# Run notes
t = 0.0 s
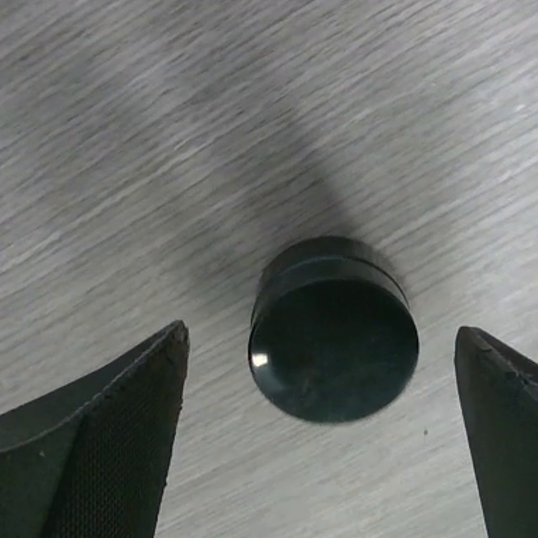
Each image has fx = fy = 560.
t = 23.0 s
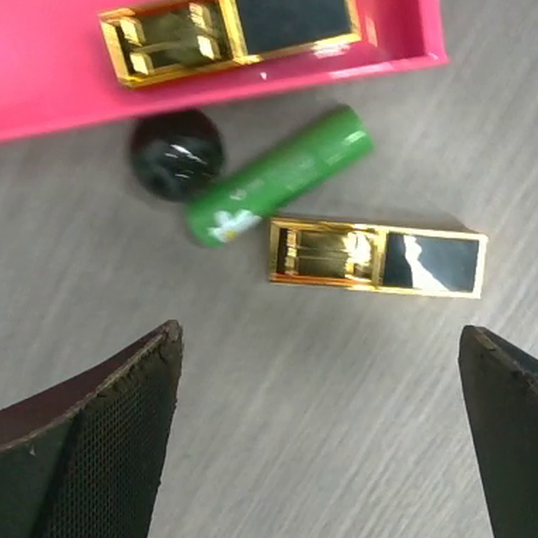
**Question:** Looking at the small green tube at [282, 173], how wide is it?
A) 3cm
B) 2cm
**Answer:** B

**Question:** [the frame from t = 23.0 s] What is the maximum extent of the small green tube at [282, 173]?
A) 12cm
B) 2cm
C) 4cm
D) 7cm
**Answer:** D

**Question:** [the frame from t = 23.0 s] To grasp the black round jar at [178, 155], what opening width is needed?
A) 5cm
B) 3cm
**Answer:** B

